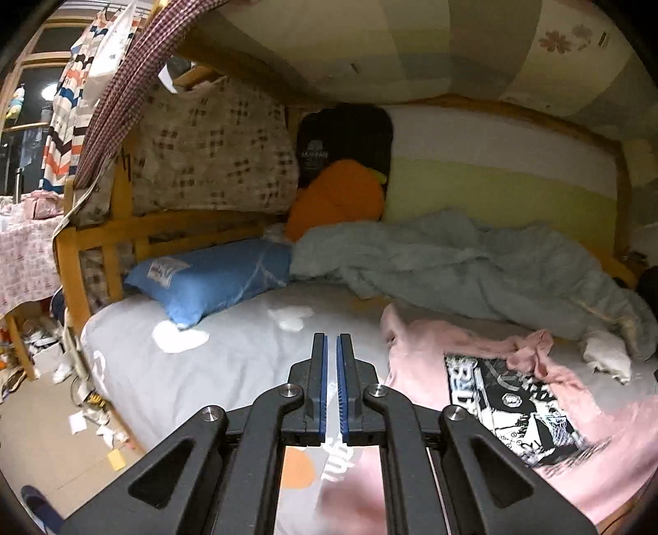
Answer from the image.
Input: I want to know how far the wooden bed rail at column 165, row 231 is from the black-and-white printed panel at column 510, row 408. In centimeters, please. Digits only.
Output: 101.8
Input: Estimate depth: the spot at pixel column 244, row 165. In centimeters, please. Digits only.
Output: 100.3
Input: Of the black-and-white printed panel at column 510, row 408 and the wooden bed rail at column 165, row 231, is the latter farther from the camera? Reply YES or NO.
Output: YES
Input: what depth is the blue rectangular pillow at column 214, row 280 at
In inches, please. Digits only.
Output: 23.9
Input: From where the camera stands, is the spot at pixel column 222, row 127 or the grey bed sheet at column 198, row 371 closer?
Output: grey bed sheet at column 198, row 371
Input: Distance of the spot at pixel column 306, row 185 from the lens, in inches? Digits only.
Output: 51.0
